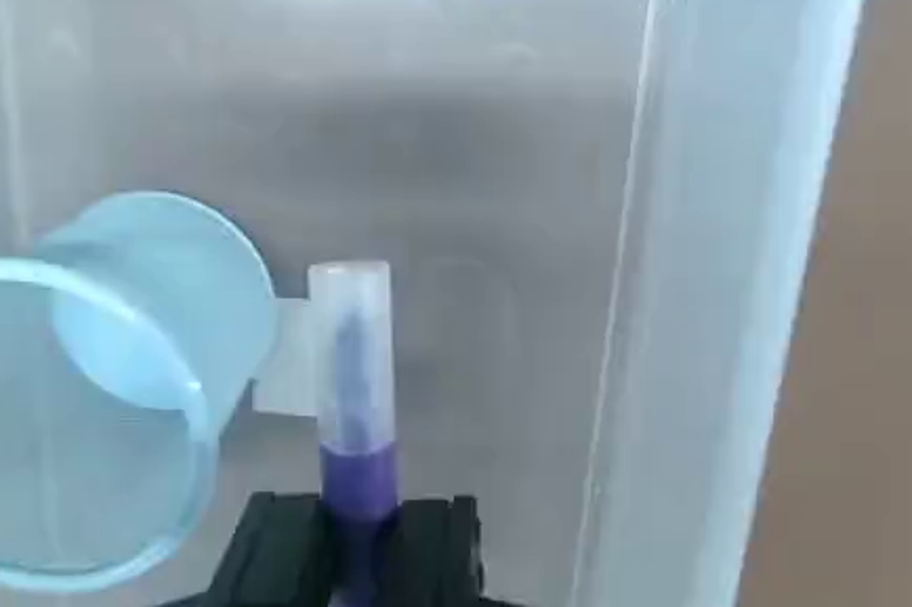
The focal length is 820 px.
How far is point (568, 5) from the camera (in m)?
0.259
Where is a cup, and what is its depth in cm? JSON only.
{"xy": [40, 400], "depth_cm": 30.4}
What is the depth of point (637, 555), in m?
0.320
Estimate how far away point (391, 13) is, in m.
0.261
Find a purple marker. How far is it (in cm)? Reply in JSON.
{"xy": [368, 467], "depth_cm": 13.6}
